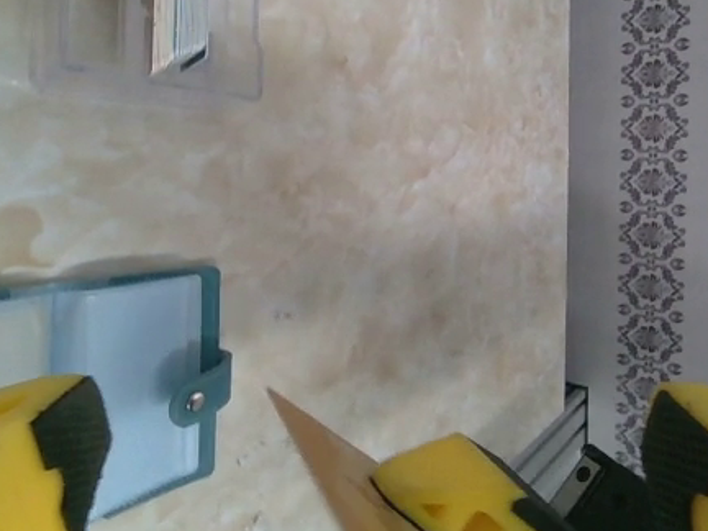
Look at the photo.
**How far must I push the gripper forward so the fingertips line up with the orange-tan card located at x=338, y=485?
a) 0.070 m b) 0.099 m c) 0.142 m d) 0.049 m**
d)

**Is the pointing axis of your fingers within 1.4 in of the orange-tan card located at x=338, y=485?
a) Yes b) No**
b)

